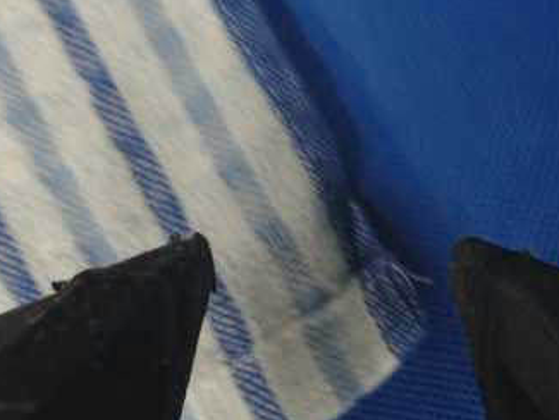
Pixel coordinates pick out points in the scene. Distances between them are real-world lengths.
**Question:** What's the straight distance from the spot at (x=403, y=42) over to the spot at (x=57, y=116)?
**Answer:** ~2.3 inches.

**Question:** camera to the spot at (x=291, y=126) distance pls
**Answer:** ~7.4 inches.

**Question:** What distance separates the spot at (x=298, y=343) from the camera?
**Answer:** ~7.1 inches.

**Question:** Is the spot at (x=556, y=26) less than 10 inches from the camera?
**Answer:** Yes.

**Question:** Estimate depth: the spot at (x=114, y=219).
**Answer:** ~7.4 inches.

**Question:** Measure the spot at (x=291, y=126) to the spot at (x=135, y=197), straight line.
**Answer:** ~1.1 inches.

